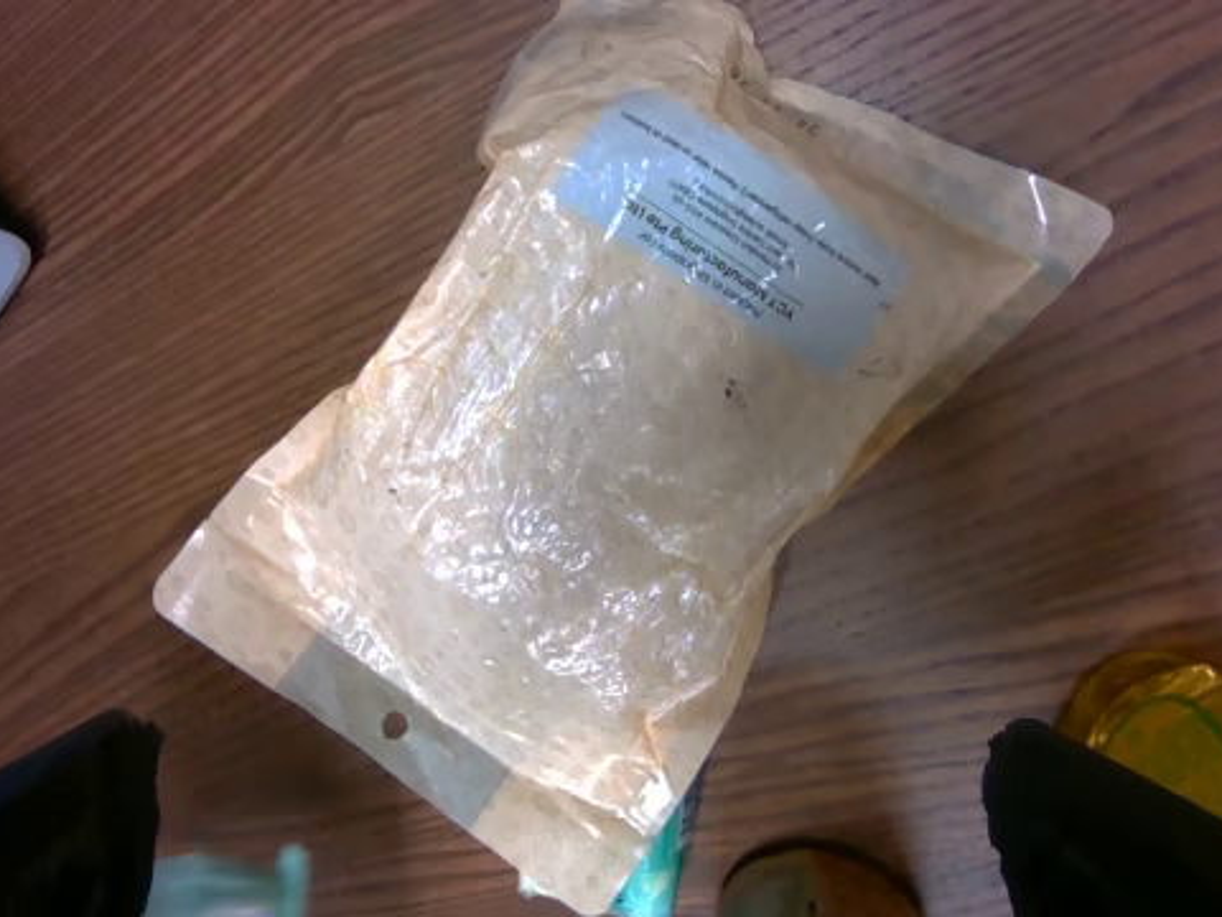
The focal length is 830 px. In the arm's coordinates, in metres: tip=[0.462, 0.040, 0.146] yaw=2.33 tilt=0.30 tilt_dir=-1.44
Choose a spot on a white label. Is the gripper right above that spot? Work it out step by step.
White label: pixel (688, 194)
Where the gripper would land: (709, 488)
Offset right in the image ≈ -0.007 m
Offset up in the image ≈ 0.068 m
Image right, in the arm's axes = (cos(yaw), sin(yaw)) = (cos(2.33), sin(2.33)) = (-0.688, 0.725)
Image up, in the arm's axes = (-sin(yaw), cos(yaw)) = (-0.725, -0.688)
Move = offset right * image right + offset up * image up = -0.007 * (-0.688, 0.725) + 0.068 * (-0.725, -0.688) = (-0.044, -0.052) m
Goal = tip + move = (0.462, 0.040) + (-0.044, -0.052) = (0.418, -0.012) m
Length of the move = sqrt((-0.044)^2 + (-0.052)^2) = 0.068 m
Lined up (within 0.02 m)? 0.068 >= 0.02, so no
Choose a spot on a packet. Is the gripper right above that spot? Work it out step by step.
Packet: pixel (739, 268)
Where the gripper would land: (709, 488)
Offset right in the image ≈ 0.005 m
Offset up in the image ≈ 0.052 m
Image right, in the arm's axes = (cos(yaw), sin(yaw)) = (cos(2.33), sin(2.33)) = (-0.688, 0.725)
Image up, in the arm's axes = (-sin(yaw), cos(yaw)) = (-0.725, -0.688)
Move = offset right * image right + offset up * image up = 0.005 * (-0.688, 0.725) + 0.052 * (-0.725, -0.688) = (-0.041, -0.032) m
Goal = tip + move = (0.462, 0.040) + (-0.041, -0.032) = (0.421, 0.008) m
Length of the move = sqrt((-0.041)^2 + (-0.032)^2) = 0.052 m
Lined up (within 0.02 m)? 0.052 >= 0.02, so no
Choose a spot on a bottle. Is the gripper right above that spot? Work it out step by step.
Bottle: pixel (1169, 714)
Where the gripper would land: (709, 488)
Offset right in the image ≈ 0.111 m
Offset up in the image ≈ -0.050 m
Image right, in the arm's axes = (cos(yaw), sin(yaw)) = (cos(2.33), sin(2.33)) = (-0.688, 0.725)
Image up, in the arm's axes = (-sin(yaw), cos(yaw)) = (-0.725, -0.688)
Move = offset right * image right + offset up * image up = 0.111 * (-0.688, 0.725) + (-0.050) * (-0.725, -0.688) = (-0.040, 0.115) m
Goal = tip + move = (0.462, 0.040) + (-0.040, 0.115) = (0.422, 0.155) m
Length of the move = sqrt((-0.040)^2 + 0.115^2) = 0.122 m
Lined up (within 0.02 m)? 0.122 >= 0.02, so no
